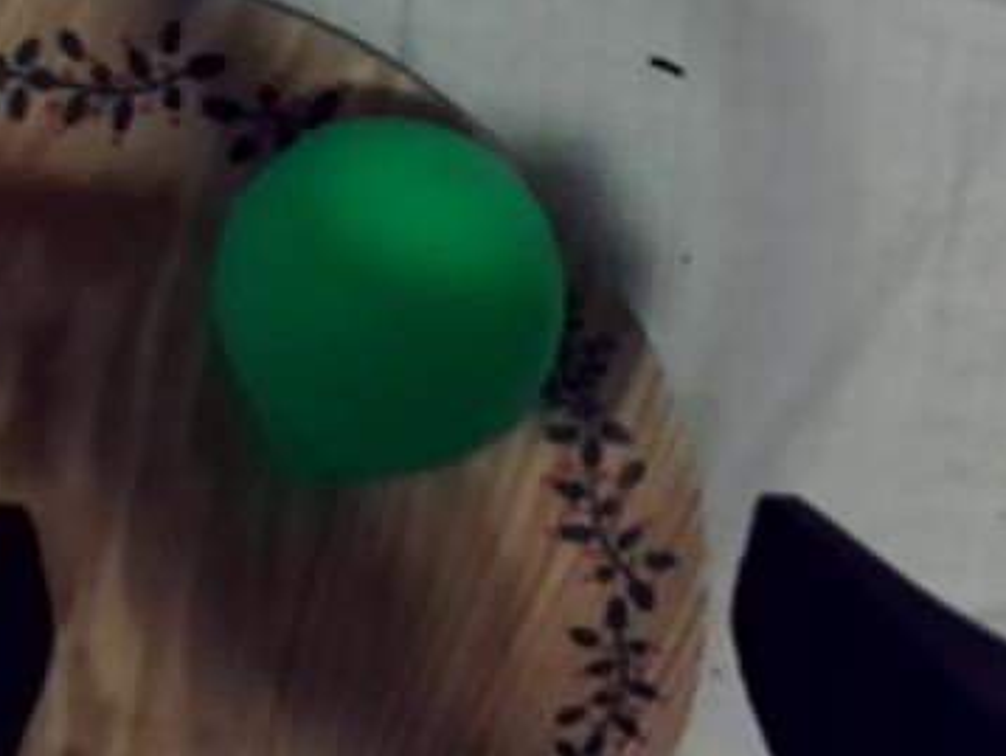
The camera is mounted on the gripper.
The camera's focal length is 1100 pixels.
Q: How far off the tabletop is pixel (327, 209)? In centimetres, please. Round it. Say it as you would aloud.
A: Six centimetres.
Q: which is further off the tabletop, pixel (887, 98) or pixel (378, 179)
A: Pixel (378, 179).
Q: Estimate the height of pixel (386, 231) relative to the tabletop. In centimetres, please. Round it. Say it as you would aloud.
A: Seven centimetres.
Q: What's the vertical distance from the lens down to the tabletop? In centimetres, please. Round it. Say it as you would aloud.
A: Twenty-four centimetres.
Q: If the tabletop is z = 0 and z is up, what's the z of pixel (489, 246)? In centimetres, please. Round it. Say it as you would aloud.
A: Six centimetres.
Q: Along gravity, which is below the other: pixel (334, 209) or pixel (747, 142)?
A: Pixel (747, 142).
